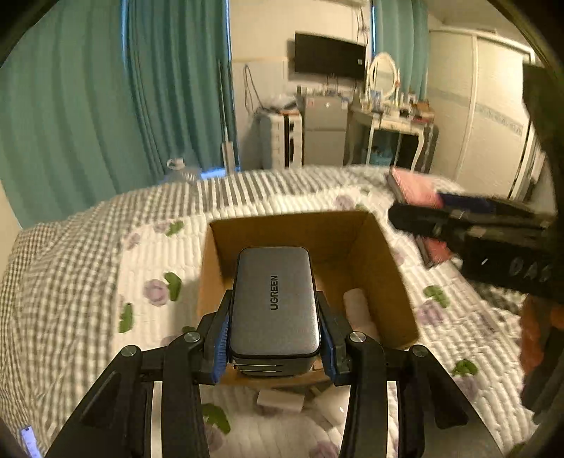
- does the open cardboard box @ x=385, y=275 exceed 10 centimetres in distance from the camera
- Yes.
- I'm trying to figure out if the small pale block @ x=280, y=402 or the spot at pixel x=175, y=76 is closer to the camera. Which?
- The small pale block @ x=280, y=402.
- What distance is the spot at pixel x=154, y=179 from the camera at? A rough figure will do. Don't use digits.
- One hundred ninety-three centimetres.
